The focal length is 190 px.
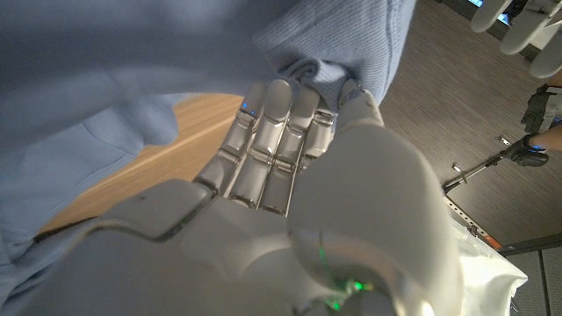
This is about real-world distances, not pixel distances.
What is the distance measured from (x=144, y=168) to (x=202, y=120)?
0.425ft

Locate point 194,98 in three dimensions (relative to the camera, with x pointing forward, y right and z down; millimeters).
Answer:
(335, -155, -105)

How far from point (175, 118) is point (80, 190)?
0.156 m

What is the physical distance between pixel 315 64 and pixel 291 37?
0.019 m

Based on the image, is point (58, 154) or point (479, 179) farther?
point (479, 179)

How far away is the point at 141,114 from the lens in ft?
0.841

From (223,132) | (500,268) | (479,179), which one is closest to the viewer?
(223,132)

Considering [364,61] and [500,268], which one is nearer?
[364,61]

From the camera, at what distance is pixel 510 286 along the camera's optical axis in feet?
1.770

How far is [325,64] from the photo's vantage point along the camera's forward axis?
11.3 centimetres

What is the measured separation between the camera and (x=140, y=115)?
0.255 meters

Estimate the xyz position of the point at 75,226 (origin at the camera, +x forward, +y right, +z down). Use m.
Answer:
(0.304, -0.325, 0.089)

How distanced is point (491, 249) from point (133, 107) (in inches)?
35.79

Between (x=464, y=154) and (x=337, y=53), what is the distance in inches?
67.47

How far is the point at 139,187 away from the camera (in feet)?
1.217

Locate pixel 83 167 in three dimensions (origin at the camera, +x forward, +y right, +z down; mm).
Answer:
(256, -263, 3)

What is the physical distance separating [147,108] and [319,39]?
25.1 centimetres

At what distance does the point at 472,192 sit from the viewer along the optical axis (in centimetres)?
140.1

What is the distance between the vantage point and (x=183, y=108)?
32.9 centimetres

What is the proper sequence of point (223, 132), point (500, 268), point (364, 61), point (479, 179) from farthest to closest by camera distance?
1. point (479, 179)
2. point (500, 268)
3. point (223, 132)
4. point (364, 61)

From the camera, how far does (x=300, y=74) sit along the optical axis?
121mm

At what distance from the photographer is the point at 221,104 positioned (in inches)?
15.70

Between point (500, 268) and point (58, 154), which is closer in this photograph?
point (58, 154)
